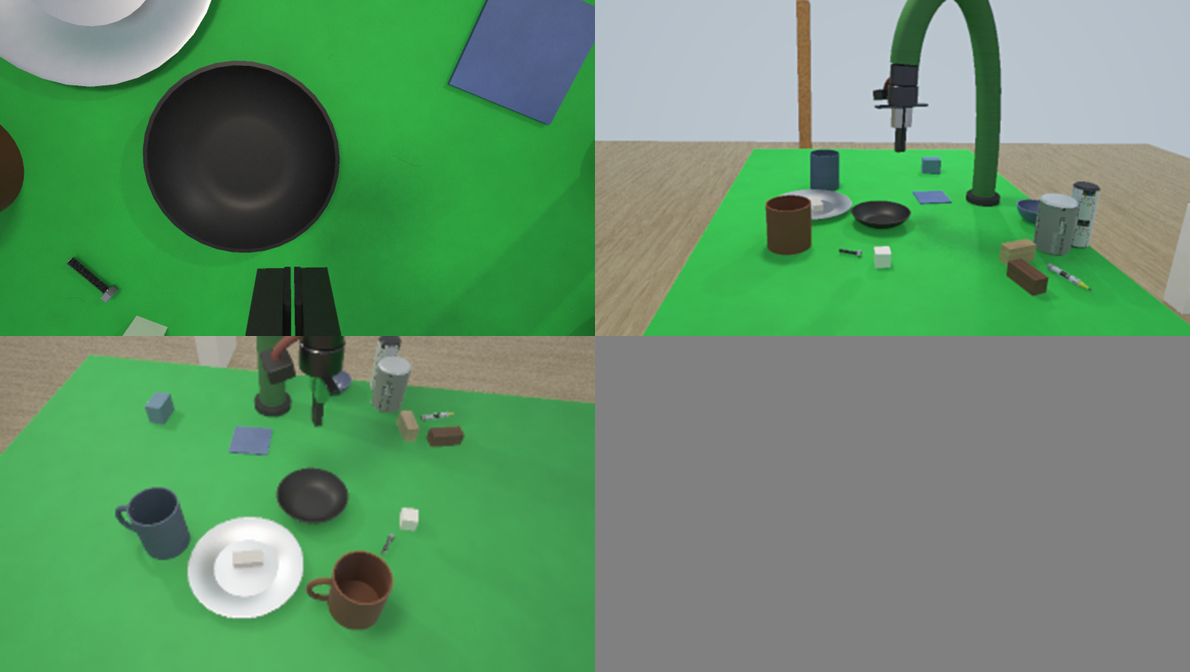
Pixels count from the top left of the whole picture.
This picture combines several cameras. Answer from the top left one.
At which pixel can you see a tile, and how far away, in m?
[526, 53], 0.257 m

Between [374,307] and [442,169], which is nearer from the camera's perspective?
[442,169]

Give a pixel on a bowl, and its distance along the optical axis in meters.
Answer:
[240, 156], 0.271 meters

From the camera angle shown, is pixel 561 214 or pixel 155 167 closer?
pixel 155 167

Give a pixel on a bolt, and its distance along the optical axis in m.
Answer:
(93,279), 0.287 m

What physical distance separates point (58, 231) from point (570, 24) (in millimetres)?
421

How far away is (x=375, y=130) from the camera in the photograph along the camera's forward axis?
27.2 cm

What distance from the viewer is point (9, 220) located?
28.4 cm

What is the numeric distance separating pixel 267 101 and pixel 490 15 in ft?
0.559

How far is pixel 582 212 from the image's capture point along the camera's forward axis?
289 millimetres

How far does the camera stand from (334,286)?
301mm

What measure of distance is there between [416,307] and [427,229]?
73 mm

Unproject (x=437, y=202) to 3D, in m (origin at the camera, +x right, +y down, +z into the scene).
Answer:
(0.114, 0.028, 0.286)

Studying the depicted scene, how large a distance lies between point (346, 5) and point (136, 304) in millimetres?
294

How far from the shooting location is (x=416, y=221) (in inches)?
11.37

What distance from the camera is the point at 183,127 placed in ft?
0.848

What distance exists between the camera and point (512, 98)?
264 mm

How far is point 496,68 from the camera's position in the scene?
0.259 m

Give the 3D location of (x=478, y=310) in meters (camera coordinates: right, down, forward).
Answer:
(0.158, 0.124, 0.308)
